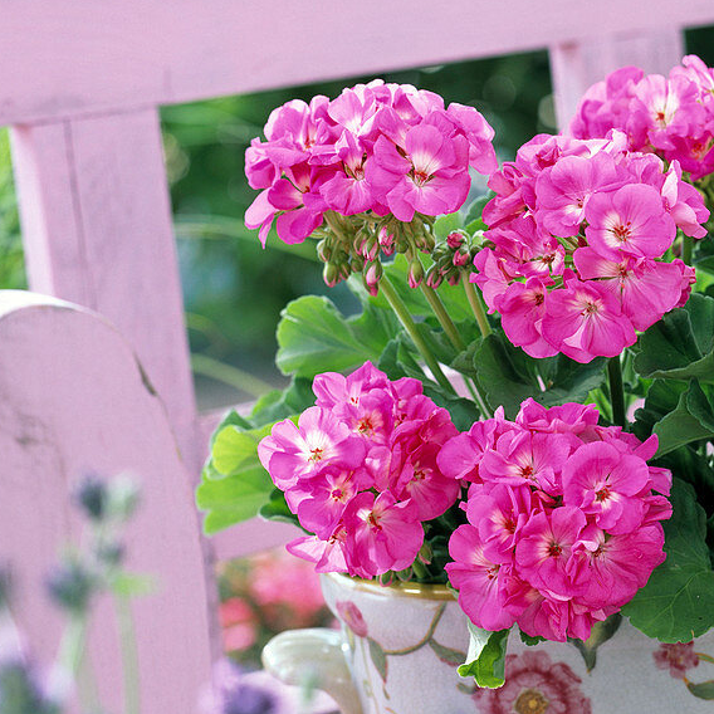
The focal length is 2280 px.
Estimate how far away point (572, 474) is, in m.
0.93
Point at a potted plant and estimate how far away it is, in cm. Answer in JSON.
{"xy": [649, 460], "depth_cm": 102.2}
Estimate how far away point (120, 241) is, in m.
1.30
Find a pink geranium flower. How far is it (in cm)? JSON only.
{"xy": [553, 519], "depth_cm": 93.0}
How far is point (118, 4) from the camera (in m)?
1.28
